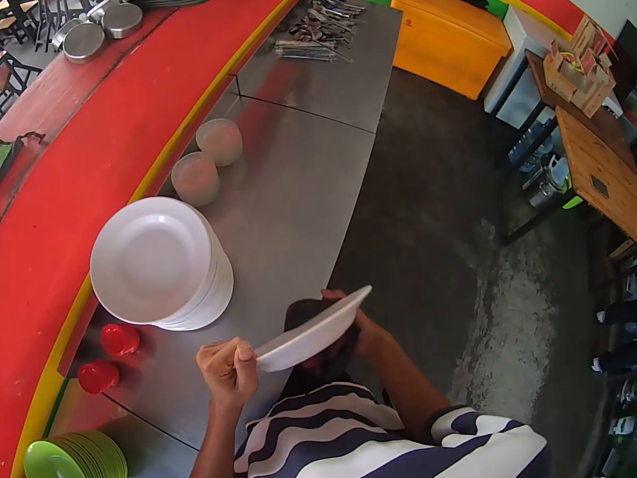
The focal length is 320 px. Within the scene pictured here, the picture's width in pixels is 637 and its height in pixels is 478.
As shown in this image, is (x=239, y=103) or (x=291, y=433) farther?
(x=239, y=103)

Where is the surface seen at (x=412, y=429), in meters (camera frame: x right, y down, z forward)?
(0.168, 0.304, 0.429)

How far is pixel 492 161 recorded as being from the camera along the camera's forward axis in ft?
6.755

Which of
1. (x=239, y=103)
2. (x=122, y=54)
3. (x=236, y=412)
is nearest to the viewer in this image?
(x=236, y=412)

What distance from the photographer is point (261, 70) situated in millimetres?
1051

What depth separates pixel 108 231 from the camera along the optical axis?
45.8 cm

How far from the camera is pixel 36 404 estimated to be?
17.48 inches

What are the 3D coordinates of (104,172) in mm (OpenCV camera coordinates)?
(-443, -143, 539)

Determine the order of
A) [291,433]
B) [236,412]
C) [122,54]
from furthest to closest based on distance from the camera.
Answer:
[122,54] > [291,433] > [236,412]

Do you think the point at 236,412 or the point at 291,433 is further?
the point at 291,433

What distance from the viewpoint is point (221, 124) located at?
792mm

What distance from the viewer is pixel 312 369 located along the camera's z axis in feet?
1.732

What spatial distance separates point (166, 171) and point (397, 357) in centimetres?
68.6

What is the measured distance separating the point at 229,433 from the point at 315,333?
0.597 feet

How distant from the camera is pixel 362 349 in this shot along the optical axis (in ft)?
1.648

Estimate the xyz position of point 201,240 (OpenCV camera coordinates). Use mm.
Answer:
(-183, 3, 473)

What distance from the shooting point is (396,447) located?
0.274 meters

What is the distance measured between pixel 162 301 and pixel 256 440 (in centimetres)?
29.2

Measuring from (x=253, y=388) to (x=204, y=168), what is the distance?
588 mm

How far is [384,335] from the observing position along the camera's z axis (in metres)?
0.466

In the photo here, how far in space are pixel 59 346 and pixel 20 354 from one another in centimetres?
11.6

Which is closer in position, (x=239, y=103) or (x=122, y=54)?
(x=122, y=54)

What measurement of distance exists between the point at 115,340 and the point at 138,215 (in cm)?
30.8
